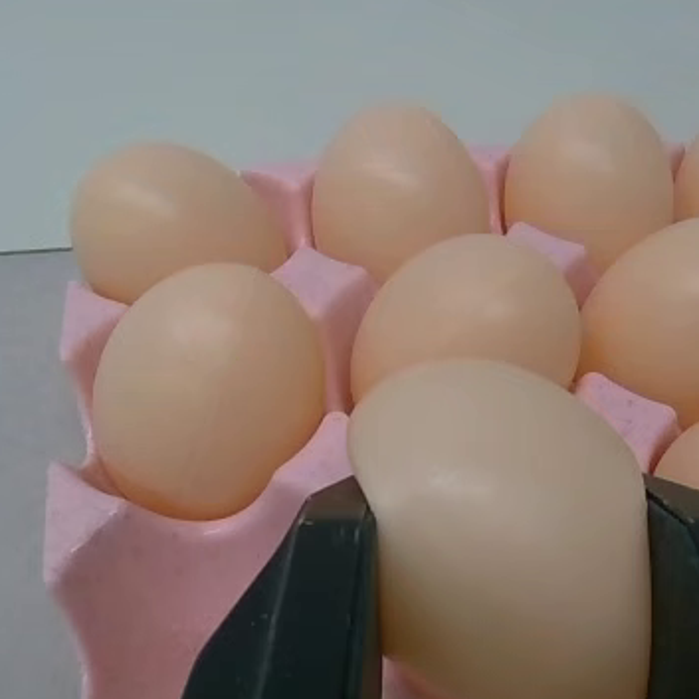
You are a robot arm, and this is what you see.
Q1. how far away is the egg seen at [208, 391] from the camera in this shot
Answer in mm.
A1. 120

Q2. With the gripper opened to 97 mm, will the egg seen at [208, 391] fit between the fingers? (Y/N)
A2. Y

